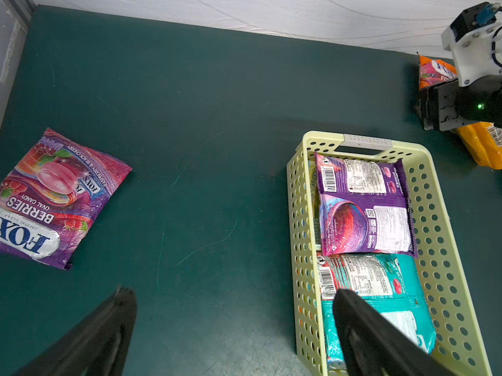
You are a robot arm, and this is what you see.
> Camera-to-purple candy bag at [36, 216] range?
10.1 inches.
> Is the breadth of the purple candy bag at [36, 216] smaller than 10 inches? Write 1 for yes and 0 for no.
1
